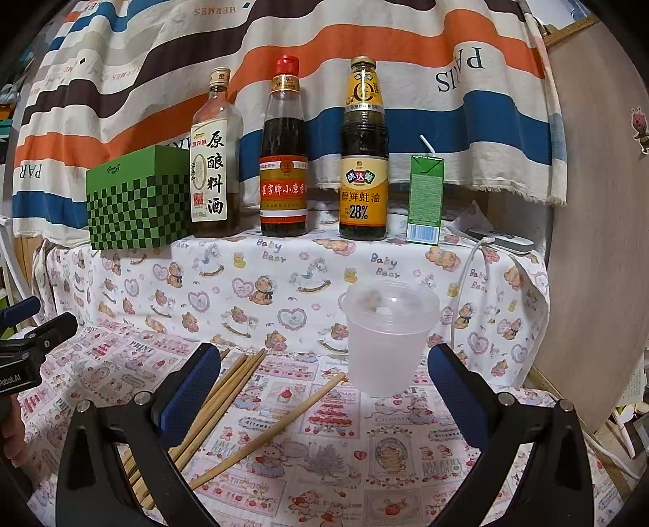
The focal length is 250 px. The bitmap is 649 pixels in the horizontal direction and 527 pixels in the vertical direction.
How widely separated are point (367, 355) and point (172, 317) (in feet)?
0.95

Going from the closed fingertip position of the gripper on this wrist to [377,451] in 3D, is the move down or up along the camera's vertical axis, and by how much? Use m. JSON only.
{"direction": "down", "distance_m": 0.115}

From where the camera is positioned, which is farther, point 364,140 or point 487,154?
point 364,140

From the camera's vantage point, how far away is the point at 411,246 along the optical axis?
0.909ft

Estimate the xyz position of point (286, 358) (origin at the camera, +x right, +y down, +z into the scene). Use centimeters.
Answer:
(-4.9, 11.0, 30.6)

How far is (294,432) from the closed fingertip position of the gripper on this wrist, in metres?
0.13

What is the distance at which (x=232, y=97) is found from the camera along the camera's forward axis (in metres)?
0.29

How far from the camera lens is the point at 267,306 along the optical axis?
306mm

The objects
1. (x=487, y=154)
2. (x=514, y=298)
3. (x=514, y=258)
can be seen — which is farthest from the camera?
(x=514, y=298)

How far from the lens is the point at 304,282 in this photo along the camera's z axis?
294 mm

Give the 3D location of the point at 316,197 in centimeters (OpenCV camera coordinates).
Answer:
(-1.4, -11.8, 37.7)

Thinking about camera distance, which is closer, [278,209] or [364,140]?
[364,140]

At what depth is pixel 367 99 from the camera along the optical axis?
24.1 cm

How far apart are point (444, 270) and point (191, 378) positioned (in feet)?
0.92

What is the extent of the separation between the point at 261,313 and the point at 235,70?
403mm

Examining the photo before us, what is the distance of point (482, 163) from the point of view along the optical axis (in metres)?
0.21

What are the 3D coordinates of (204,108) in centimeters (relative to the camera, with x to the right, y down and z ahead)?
(-16.9, -23.0, 26.3)

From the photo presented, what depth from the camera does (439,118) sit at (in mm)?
279

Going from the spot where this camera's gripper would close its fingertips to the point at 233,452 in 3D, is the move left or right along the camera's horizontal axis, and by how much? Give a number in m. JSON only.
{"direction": "left", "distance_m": 0.078}

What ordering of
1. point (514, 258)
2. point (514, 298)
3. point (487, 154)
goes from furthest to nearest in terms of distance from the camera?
point (514, 298), point (514, 258), point (487, 154)

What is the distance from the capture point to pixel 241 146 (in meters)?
0.31

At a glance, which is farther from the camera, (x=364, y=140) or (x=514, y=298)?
(x=514, y=298)

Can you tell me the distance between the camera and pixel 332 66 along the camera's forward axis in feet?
0.82

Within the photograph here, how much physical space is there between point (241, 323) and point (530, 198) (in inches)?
16.36

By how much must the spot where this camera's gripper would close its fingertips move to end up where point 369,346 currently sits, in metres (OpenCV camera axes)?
(0.039, 0.031, 0.089)

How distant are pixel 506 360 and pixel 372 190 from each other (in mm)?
342

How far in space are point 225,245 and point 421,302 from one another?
232 mm
